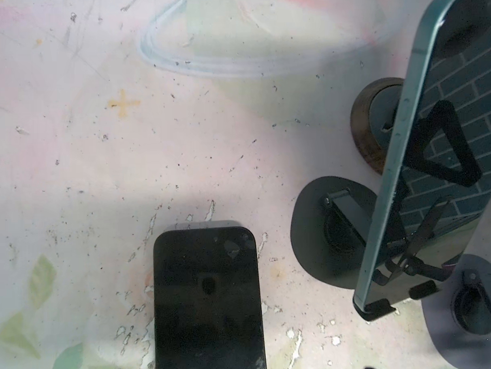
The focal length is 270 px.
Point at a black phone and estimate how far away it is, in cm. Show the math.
Position in the image: (209, 338)
Endpoints: (155, 339), (263, 334)
Size in pixels = √((263 - 155)² + (339 - 334)²) = 108 px
True size ≈ 7.1 cm
Depth = focal length × true size / size in pixels = 270 × 7.1 / 108 = 17.8 cm
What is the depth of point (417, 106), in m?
0.098
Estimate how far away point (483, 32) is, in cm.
9.1
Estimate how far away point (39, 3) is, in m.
0.229
